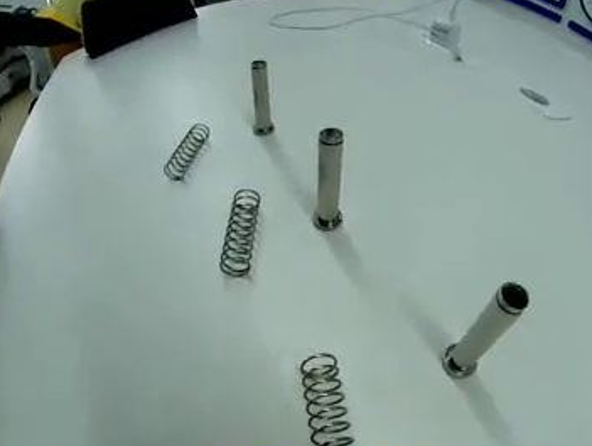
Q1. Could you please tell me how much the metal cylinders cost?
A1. Sorry, the photo can't show that.

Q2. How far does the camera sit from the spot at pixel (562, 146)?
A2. It's about 27.3 centimeters away.

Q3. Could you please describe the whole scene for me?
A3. A white tabletop holds three coiled metal springs lying on their sides and three slim metal cylinders standing upright on flanged ends. Near the far edge there is a thin white cable with a small white plug-like piece, along with a small white and grey item. A dark object with a bit of yellow beside it is in the top left corner.

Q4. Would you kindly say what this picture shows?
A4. The picture shows metal springs and upright metal cylinders arranged on a white table, with a white cable in the background.

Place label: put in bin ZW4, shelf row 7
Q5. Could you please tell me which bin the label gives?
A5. The label gives bin ZW4.

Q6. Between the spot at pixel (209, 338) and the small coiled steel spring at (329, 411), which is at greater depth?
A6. The spot at pixel (209, 338) is further away.

